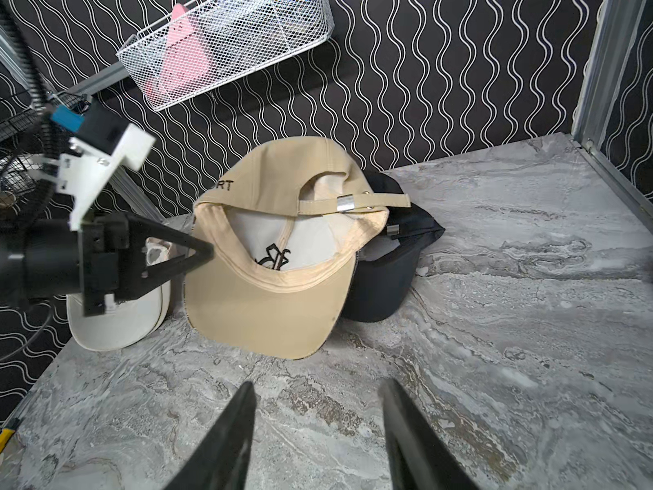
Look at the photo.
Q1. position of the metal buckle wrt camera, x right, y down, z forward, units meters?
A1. (0.034, -0.046, 0.369)

